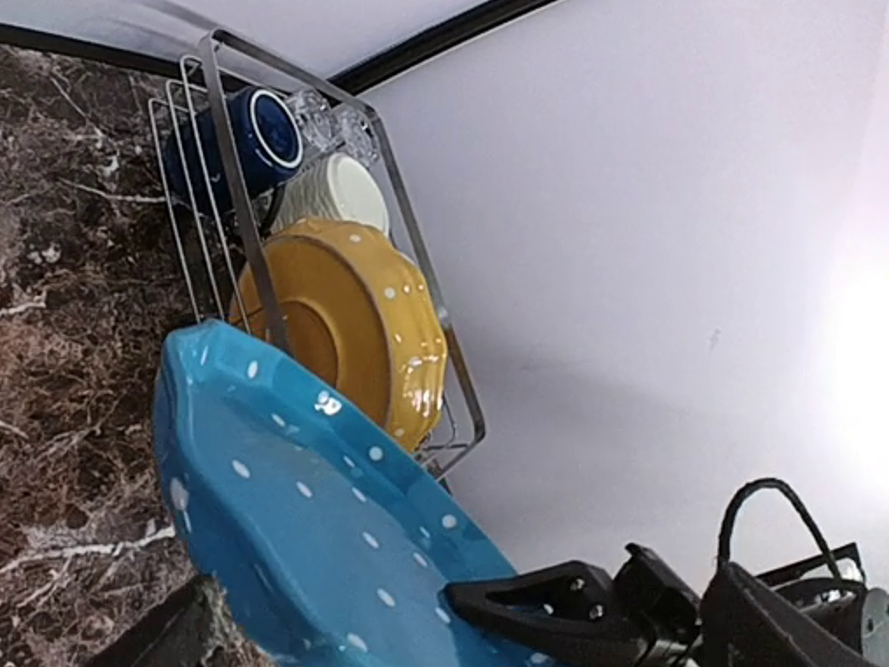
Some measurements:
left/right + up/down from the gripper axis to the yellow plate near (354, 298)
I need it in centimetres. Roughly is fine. Move the gripper 7 centimetres left and 7 centimetres down.
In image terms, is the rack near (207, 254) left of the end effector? yes
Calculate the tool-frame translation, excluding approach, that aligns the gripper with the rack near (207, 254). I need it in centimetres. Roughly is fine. Aligning the claw with the rack near (207, 254) in the gripper frame takes 21 centimetres left and 8 centimetres down.
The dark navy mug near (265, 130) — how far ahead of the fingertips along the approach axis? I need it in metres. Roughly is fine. Still 0.39 metres.
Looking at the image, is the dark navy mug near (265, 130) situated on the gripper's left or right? Left, as far as I can tell.
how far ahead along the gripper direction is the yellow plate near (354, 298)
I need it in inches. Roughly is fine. 11 inches ahead.
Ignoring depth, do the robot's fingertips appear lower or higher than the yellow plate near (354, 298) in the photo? In the photo, the robot's fingertips appear lower than the yellow plate near (354, 298).
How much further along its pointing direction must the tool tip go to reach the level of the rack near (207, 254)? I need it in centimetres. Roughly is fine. 38 centimetres or so.
